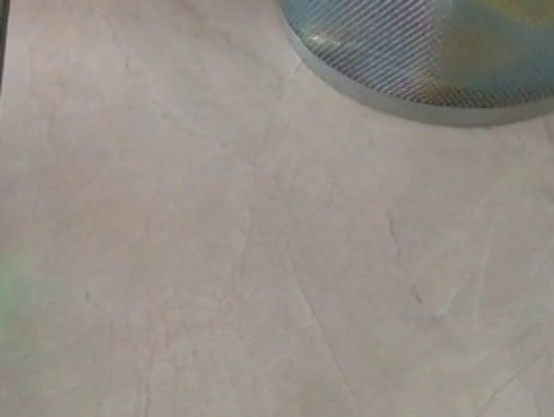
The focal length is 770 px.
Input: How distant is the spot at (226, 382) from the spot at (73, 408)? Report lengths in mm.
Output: roughly 72 mm
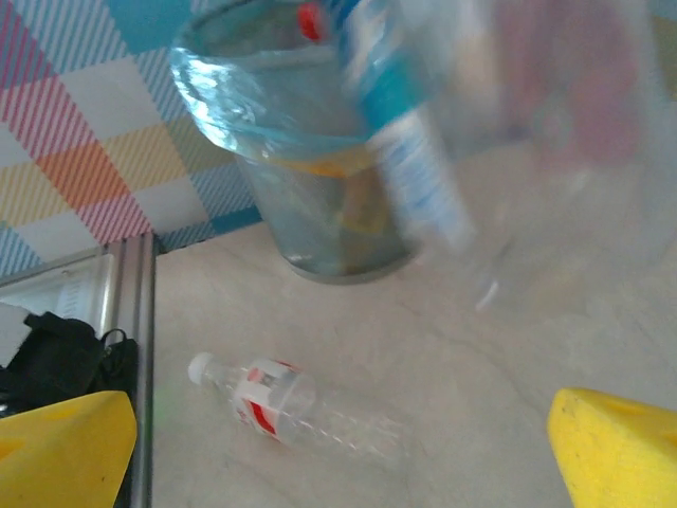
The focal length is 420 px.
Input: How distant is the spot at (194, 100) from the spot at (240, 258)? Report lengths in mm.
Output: roughly 259 mm
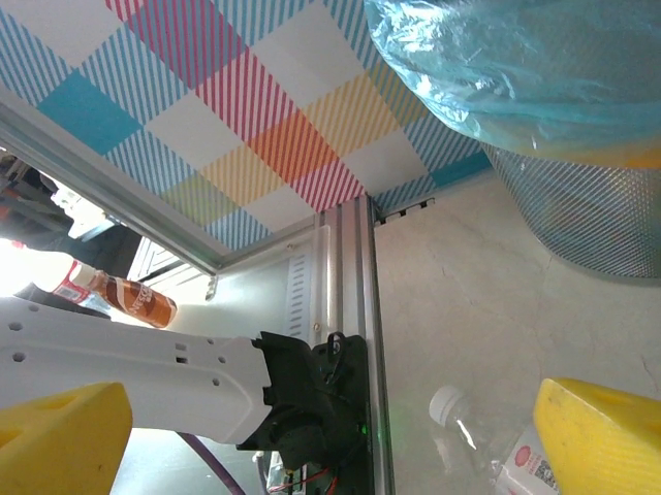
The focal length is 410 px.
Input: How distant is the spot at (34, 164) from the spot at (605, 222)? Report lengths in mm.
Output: roughly 606 mm
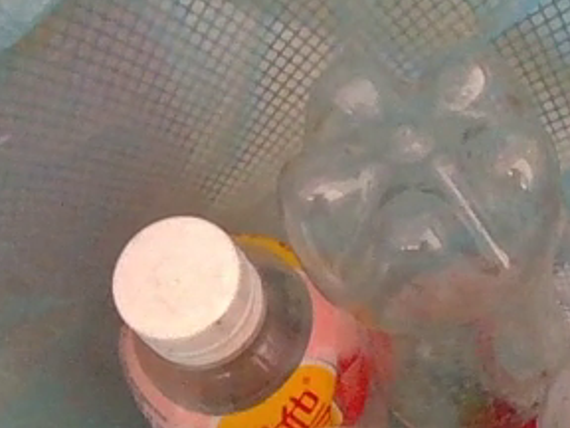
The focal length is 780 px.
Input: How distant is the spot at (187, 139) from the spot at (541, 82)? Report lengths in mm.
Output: roughly 87 mm
